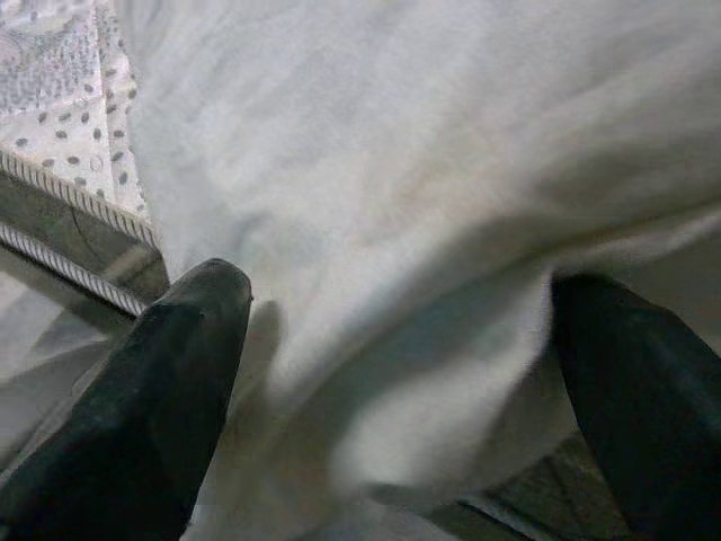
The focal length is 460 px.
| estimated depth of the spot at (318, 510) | 9.6 cm. |
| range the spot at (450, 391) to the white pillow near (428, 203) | 3.4 cm. |
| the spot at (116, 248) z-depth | 26.8 cm. |
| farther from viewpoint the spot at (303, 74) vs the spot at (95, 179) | The spot at (95, 179). |
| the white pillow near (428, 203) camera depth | 7.4 cm. |
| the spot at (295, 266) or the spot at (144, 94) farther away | The spot at (144, 94). |
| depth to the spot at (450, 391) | 8.2 cm. |
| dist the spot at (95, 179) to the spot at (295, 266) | 23.6 cm. |
